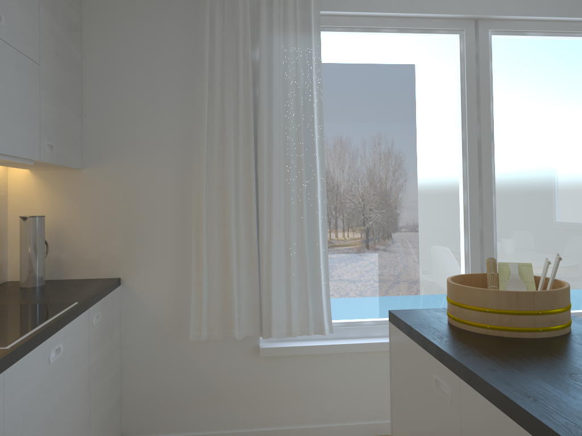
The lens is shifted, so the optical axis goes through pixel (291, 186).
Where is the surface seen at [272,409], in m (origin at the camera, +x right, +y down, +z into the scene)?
(-0.10, 1.26, 2.84)

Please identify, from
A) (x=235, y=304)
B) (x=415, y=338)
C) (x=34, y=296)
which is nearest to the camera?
(x=415, y=338)

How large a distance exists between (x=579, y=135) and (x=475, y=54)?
85 centimetres

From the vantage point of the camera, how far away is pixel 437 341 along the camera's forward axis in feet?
4.80

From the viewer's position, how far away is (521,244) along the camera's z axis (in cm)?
312

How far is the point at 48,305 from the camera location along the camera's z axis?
2.03 meters

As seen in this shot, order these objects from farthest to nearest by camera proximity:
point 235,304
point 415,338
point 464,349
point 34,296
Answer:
point 235,304
point 34,296
point 415,338
point 464,349

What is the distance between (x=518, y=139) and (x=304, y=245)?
60.1 inches

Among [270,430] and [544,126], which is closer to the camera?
[270,430]

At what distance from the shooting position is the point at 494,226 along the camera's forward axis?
10.1 ft

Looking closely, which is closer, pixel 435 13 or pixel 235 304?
pixel 235 304

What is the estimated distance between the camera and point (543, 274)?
1742 millimetres

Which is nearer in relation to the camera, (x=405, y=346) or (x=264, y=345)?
(x=405, y=346)

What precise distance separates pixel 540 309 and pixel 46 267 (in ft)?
7.91

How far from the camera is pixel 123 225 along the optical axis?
2780 mm

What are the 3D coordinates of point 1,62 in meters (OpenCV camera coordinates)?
(-1.05, -0.45, 1.82)

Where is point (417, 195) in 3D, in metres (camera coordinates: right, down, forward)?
(0.77, 0.06, 3.06)

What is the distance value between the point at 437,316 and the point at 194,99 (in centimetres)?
178

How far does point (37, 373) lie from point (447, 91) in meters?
2.60

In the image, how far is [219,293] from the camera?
9.01 feet

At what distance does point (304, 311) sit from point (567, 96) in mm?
2139

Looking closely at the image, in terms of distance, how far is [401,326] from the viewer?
173cm

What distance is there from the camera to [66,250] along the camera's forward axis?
274 cm
